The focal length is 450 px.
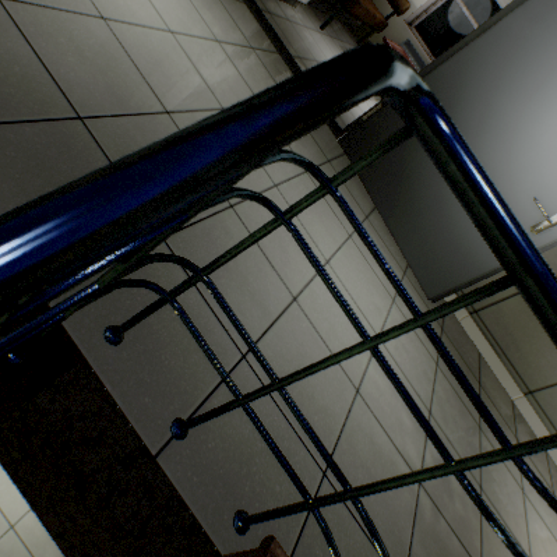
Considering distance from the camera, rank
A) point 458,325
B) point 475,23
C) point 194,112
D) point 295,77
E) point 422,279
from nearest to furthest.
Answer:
point 295,77 < point 194,112 < point 422,279 < point 458,325 < point 475,23

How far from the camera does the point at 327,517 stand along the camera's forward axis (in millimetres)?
1554

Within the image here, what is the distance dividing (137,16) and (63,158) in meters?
1.19

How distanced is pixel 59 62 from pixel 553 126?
9.30 ft

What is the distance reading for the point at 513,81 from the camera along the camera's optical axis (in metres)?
2.85

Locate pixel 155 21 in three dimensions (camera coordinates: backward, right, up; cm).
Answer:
(-222, -64, 135)

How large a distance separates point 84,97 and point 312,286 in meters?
1.27

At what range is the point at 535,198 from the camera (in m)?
2.83

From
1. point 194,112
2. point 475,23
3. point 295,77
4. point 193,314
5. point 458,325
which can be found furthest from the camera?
point 475,23

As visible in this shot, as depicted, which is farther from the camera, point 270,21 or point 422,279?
point 270,21

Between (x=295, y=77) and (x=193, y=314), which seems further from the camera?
(x=193, y=314)

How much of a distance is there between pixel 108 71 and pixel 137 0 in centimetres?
75

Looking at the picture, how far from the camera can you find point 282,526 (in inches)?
54.8

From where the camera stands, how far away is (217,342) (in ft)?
4.99

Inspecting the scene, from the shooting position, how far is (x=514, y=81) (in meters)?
2.85

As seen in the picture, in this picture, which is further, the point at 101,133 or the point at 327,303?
the point at 327,303

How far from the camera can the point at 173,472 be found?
1.20 m

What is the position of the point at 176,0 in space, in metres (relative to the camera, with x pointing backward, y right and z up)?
(-2.53, -0.61, 1.67)

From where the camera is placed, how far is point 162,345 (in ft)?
4.40

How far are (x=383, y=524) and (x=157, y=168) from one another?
1.79 meters

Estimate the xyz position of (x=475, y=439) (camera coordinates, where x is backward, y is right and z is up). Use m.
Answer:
(-2.86, 1.21, -0.97)

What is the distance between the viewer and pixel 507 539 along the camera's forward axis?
850mm

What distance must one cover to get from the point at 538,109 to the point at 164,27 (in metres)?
2.36
